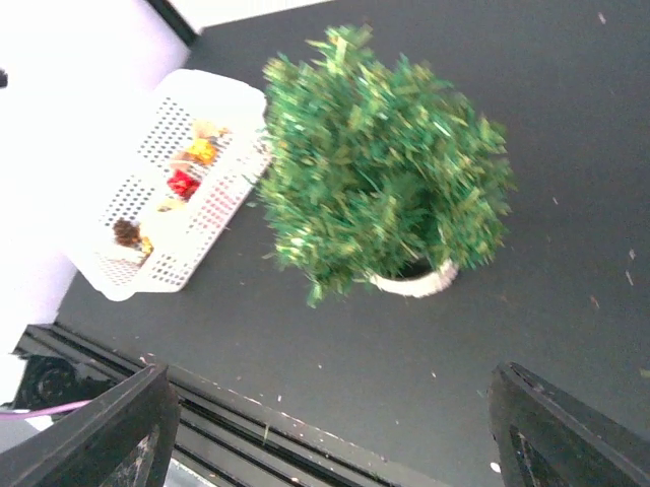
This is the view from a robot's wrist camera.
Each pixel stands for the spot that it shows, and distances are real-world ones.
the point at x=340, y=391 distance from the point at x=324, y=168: 30 cm
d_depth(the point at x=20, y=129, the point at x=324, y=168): 48 cm
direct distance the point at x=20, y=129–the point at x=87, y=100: 14 cm
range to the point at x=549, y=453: 7 cm
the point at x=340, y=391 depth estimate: 44 cm
